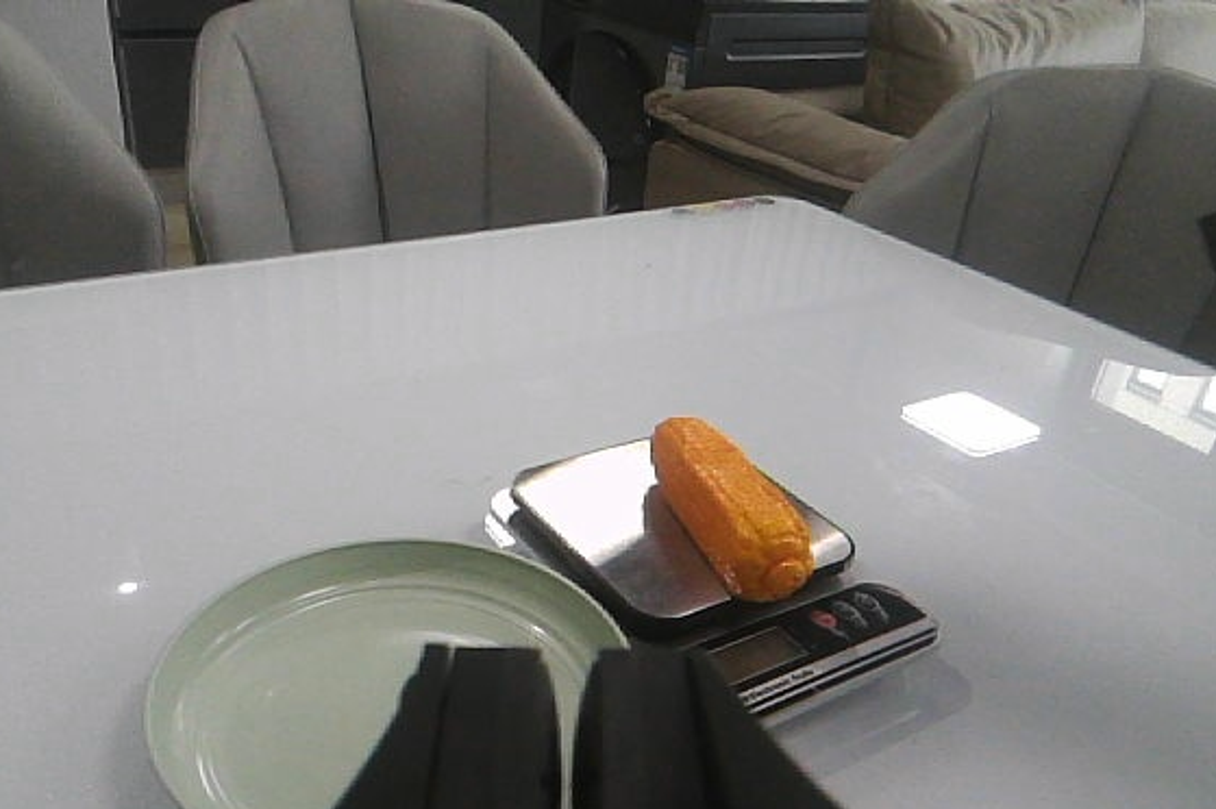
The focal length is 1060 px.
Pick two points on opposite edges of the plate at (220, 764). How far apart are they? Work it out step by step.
Real size ≈ 19.4 cm
Opposite edges: (168, 787), (569, 583)
Size in pixels = √((569 − 168)² + (787 − 583)²) = 450 px
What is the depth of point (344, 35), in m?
1.227
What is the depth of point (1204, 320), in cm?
110.8
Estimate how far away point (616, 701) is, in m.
0.103
